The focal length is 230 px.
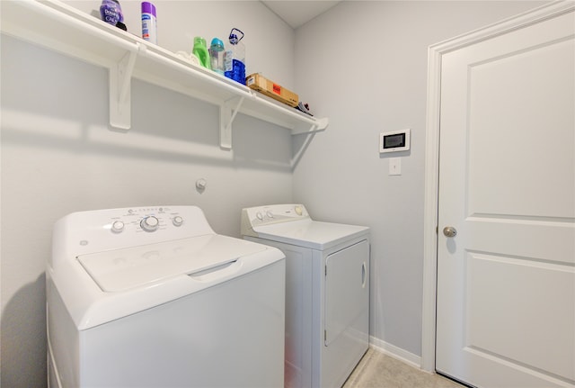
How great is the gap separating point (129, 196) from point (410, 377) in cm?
196

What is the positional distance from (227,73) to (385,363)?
2.14 meters

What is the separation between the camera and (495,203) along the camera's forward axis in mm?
1302

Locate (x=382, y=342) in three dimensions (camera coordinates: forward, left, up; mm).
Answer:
(1695, -690, -1078)

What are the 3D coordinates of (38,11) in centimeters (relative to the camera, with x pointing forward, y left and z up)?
(74, 80, 58)

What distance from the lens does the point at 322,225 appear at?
1.78 meters

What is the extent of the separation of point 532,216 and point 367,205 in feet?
2.85

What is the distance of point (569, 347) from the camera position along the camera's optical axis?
1140 mm

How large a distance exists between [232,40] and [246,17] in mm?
501

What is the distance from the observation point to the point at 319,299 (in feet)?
3.91

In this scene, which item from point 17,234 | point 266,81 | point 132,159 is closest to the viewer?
point 17,234

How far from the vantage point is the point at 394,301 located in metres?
1.65

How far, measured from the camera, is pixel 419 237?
1.54 m

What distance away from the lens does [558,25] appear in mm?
1146

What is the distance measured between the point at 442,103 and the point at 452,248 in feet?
2.94

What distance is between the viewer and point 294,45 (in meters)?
2.24

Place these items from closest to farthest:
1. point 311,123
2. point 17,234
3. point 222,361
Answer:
point 222,361, point 17,234, point 311,123

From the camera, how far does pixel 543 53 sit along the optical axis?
1176 mm

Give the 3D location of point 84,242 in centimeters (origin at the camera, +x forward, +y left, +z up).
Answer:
(87, 76, -18)

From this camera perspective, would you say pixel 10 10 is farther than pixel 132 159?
No

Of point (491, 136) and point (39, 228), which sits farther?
point (491, 136)

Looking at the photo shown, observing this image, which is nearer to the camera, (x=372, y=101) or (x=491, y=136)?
(x=491, y=136)

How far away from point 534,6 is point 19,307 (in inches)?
107
